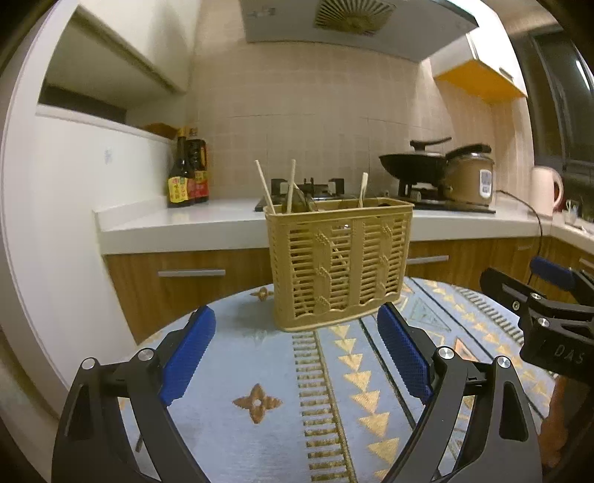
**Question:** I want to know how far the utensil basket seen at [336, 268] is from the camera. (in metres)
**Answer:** Estimated at 0.250 metres.

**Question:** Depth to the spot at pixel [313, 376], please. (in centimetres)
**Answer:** 19.5 centimetres.

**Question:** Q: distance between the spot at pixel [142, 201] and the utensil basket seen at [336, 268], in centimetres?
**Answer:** About 56.1 centimetres.

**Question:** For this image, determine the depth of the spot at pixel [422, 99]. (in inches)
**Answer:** Around 33.3 inches.

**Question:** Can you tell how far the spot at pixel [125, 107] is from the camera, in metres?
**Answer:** The depth is 0.678 metres.

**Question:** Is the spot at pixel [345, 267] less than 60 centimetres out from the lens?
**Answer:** yep

